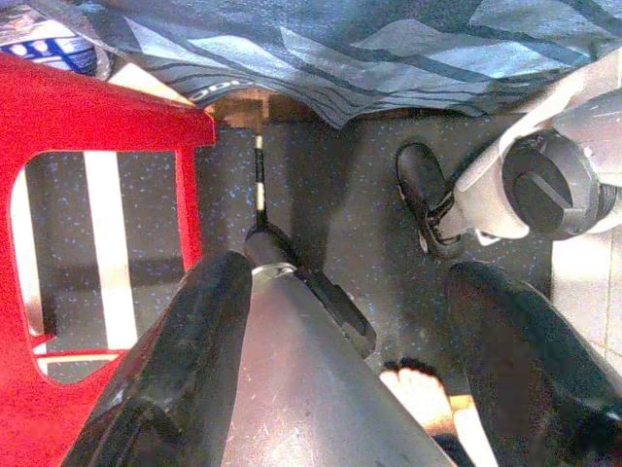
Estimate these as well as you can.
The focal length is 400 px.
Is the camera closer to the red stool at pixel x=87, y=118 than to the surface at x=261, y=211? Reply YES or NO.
YES
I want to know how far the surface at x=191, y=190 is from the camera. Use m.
Looks like 0.532 m.
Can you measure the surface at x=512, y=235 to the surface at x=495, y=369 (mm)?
~328 mm
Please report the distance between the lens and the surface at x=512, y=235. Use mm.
Estimated at 369 mm.
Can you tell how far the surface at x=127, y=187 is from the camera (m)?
0.610 m or so.
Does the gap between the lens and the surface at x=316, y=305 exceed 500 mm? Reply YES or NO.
NO
